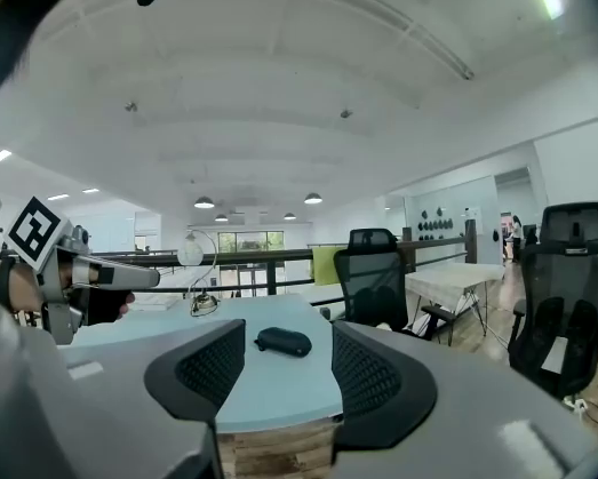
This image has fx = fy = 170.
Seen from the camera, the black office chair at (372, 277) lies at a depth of 3.6 ft.
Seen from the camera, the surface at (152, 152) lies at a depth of 10.0 ft.
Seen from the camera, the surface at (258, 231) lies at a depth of 23.6 ft.
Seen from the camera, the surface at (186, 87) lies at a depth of 6.2 ft.
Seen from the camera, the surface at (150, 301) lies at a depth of 2.2 ft.
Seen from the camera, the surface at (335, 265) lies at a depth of 3.7 ft.
